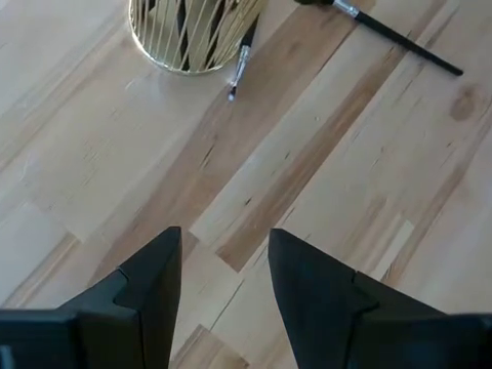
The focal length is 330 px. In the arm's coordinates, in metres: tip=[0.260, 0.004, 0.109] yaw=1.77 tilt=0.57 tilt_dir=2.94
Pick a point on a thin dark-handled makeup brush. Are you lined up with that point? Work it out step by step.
Thin dark-handled makeup brush: pixel (437, 60)
Spot straight below the gripper: (177, 245)
Offset right in the picture ≈ 0.202 m
Offset up in the picture ≈ 0.143 m
Picture right, in the arm's axes = (cos(yaw), sin(yaw)) = (cos(1.77), sin(1.77)) = (-0.198, 0.980)
Picture up, in the arm's axes = (-sin(yaw), cos(yaw)) = (-0.980, -0.198)
Move = offset right * picture right + offset up * picture up = 0.202 * (-0.198, 0.980) + 0.143 * (-0.980, -0.198) = (-0.180, 0.170) m
Target = tip + move = (0.260, 0.004) + (-0.180, 0.170) = (0.080, 0.174) m
Distance to move = sqrt((-0.180)^2 + 0.170^2) = 0.248 m
Lined up (within 0.02 m)? 0.248 >= 0.02, so no
